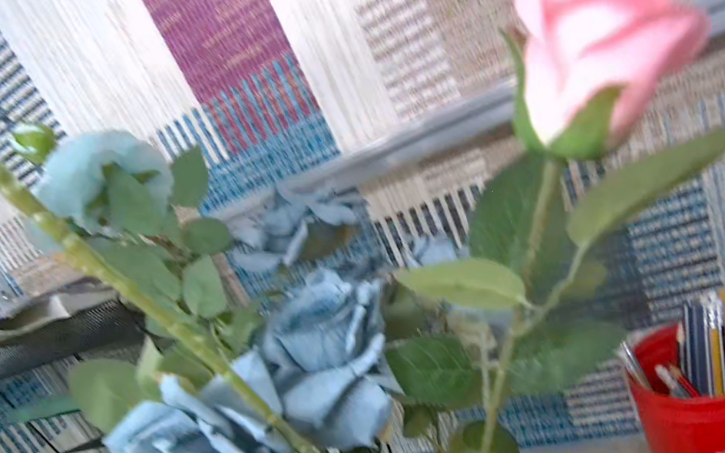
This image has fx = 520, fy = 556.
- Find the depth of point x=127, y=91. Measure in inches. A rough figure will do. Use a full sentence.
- The distance between the lens and point x=127, y=91 is 25 in.
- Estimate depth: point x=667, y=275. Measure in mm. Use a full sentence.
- Point x=667, y=275 appears at a camera distance of 523 mm.
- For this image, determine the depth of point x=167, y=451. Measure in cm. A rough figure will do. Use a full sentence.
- Looking through the camera, point x=167, y=451 is about 20 cm away.
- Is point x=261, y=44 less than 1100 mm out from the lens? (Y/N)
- Y
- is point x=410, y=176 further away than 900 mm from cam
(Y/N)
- N
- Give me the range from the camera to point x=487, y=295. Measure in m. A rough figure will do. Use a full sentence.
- Point x=487, y=295 lies at roughly 0.20 m from the camera.
